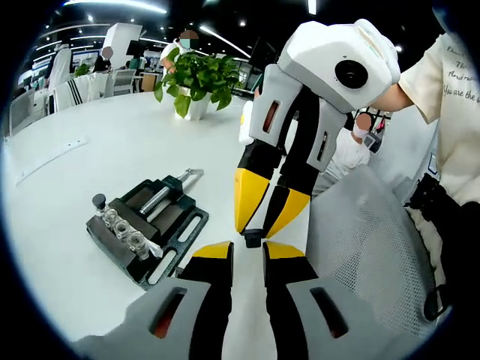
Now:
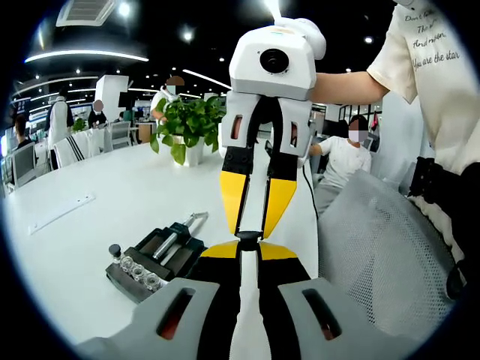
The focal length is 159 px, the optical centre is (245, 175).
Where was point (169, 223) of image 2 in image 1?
[163, 176]
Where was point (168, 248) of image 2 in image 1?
[157, 203]
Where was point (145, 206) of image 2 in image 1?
[138, 155]
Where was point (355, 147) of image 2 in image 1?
[356, 142]
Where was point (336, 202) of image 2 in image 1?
[331, 190]
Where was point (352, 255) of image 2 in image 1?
[340, 246]
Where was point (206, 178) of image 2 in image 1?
[206, 135]
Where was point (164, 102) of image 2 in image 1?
[177, 52]
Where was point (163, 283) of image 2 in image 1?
[149, 244]
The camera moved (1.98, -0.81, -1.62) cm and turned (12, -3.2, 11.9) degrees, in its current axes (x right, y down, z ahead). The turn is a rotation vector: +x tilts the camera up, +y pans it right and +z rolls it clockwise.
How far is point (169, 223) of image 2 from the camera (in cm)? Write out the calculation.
Match in image 1: (163, 176)
Lens distortion: too large to triangulate
Depth ≈ 29.5 cm
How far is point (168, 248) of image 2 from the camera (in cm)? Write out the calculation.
Match in image 1: (157, 203)
Lens distortion: too large to triangulate
Depth ≈ 19.7 cm
